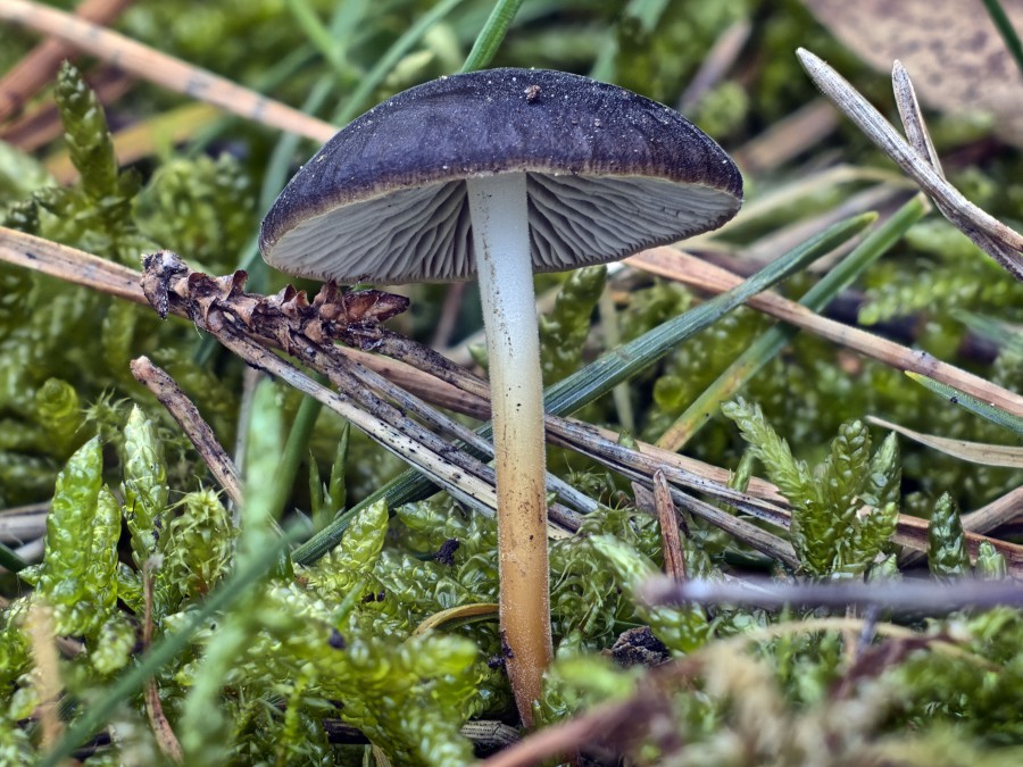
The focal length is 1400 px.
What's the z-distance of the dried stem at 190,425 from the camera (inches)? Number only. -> 2.7
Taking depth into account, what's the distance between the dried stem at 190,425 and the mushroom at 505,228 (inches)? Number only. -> 0.7
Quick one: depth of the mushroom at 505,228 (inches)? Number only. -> 2.6
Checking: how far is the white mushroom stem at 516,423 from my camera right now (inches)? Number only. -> 2.6
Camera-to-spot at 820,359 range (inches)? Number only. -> 3.4
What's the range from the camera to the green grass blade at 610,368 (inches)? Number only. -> 2.9
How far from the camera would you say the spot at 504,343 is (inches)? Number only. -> 2.6
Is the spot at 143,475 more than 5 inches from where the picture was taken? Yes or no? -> No.
